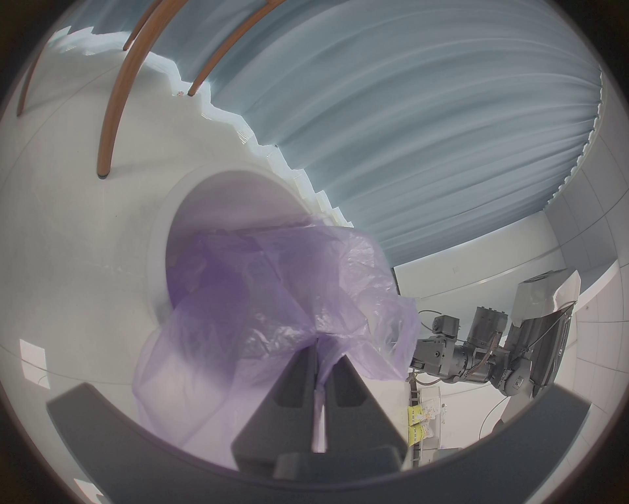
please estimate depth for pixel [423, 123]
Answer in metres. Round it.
0.56 meters
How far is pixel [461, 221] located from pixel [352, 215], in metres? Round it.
1.25 meters
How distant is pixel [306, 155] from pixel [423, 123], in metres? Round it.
0.55 meters
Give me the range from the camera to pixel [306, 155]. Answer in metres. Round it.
0.65 meters
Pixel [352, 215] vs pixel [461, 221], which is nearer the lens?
pixel [352, 215]
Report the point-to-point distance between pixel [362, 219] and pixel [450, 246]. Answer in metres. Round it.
1.74 meters
